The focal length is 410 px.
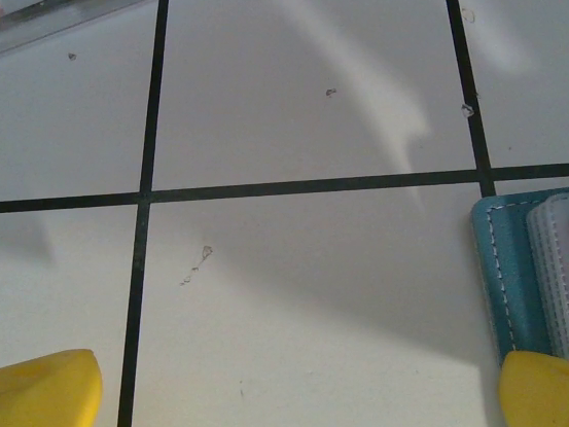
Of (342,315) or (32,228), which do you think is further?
(32,228)

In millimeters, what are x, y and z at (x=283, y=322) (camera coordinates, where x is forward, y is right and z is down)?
(107, 0, 29)

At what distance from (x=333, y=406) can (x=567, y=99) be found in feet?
0.358

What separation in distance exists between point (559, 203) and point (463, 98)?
4.2cm

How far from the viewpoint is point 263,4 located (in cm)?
14.3

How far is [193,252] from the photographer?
0.383ft

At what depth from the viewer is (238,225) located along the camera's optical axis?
0.386 ft

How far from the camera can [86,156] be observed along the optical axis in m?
0.132

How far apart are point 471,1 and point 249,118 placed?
82mm

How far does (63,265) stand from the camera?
0.396 ft

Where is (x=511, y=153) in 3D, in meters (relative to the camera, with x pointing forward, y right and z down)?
(0.114, 0.065, -0.017)

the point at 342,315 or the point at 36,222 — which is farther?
the point at 36,222

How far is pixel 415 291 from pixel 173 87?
0.326 feet

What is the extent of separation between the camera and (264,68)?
0.134 meters

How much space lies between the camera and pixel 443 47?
128mm

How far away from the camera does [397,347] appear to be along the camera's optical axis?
10.1 cm

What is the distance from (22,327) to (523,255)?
13.7 centimetres

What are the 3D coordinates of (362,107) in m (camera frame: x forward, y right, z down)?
(0.125, 0.024, -0.032)

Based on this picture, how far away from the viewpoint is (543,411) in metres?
0.077

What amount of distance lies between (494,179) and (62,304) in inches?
5.02

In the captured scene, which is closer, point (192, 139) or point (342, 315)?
point (342, 315)
